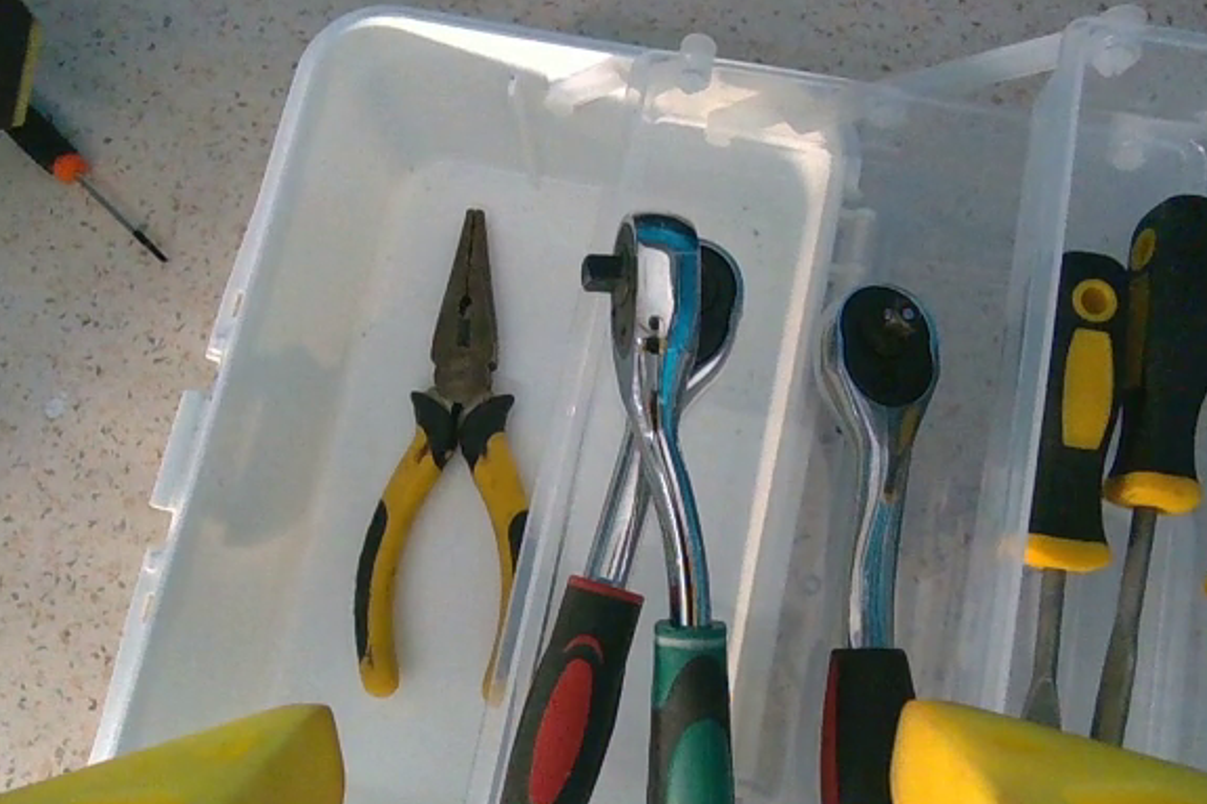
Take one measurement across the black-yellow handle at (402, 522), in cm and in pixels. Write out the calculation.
Physical size ≈ 9.3 cm
Endpoints: (363, 686), (432, 398)
Size in the image = sqrt((432 - 363)^2 + (686 - 398)^2) = 296 px
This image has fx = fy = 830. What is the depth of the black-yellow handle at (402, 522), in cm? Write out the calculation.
Distance = focal length * physical size / size in the image = 830 * 9.3 / 296 = 26.1 cm
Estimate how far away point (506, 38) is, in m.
0.228
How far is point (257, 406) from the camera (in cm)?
23.5
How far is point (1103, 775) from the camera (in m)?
0.071
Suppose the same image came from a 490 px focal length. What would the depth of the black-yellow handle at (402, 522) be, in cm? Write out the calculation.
Distance = focal length * physical size / size in the image = 490 * 9.3 / 296 = 15.4 cm
